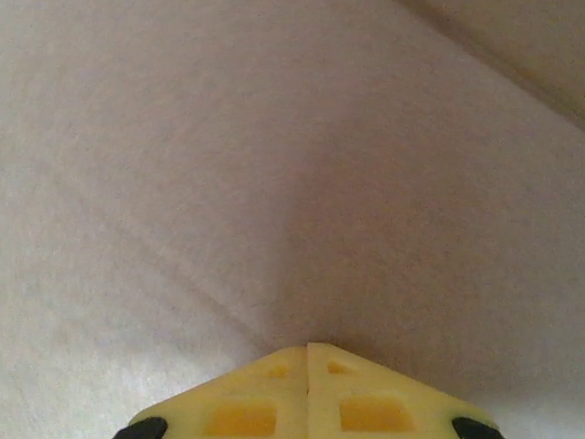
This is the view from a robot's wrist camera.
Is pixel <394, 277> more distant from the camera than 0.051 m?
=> yes
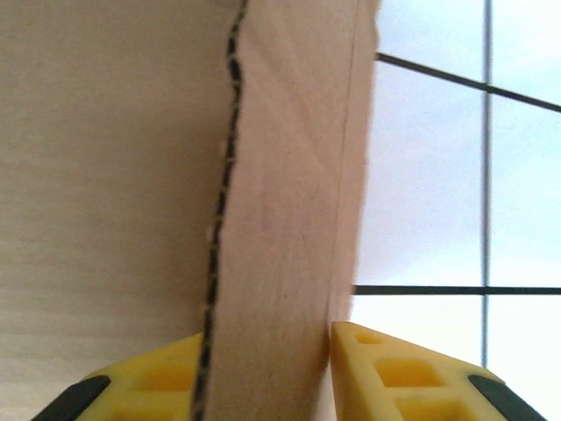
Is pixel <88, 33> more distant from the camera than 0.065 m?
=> yes
